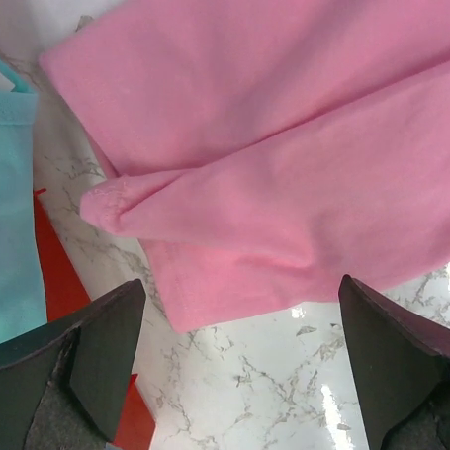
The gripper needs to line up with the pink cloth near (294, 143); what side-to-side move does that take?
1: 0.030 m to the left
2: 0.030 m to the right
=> 2
